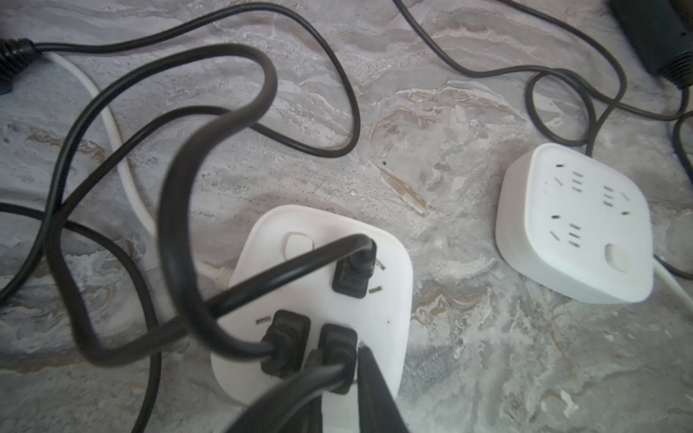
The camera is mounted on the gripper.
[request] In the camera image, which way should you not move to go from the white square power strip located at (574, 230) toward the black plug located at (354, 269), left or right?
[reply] right
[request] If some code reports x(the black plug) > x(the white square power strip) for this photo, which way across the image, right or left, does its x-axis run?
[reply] left
